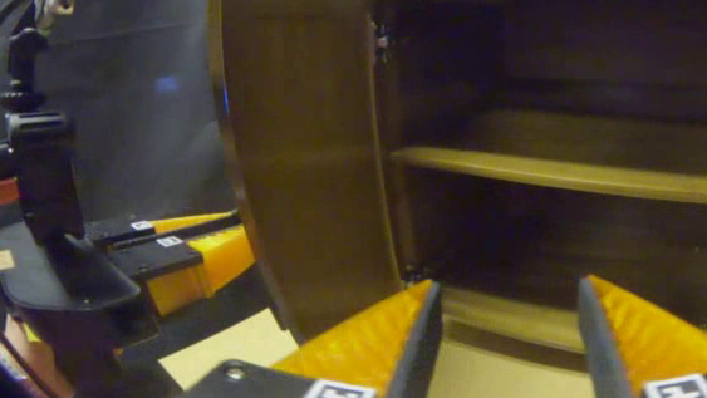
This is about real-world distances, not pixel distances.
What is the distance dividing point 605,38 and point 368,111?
0.124 meters

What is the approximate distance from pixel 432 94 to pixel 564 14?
0.285 ft

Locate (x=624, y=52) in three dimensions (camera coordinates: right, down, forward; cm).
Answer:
(12.5, -7.7, 14.4)

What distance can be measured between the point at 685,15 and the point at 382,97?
14.5cm

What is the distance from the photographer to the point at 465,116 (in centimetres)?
18.2

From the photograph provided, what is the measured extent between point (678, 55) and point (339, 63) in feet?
0.499

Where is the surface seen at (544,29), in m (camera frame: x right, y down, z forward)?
(0.094, -0.099, 0.170)

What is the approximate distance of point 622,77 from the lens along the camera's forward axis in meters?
0.150

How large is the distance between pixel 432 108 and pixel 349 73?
50mm

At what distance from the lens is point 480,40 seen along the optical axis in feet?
0.584

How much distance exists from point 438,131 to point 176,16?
20.5cm

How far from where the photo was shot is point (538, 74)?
183 millimetres

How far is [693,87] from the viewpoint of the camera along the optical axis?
0.412ft

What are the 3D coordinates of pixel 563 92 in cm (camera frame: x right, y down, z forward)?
(10.6, -6.1, 17.6)

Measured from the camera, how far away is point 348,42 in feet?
0.409

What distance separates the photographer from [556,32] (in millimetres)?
165

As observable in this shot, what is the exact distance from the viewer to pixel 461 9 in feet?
0.527

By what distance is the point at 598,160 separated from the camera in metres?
0.113
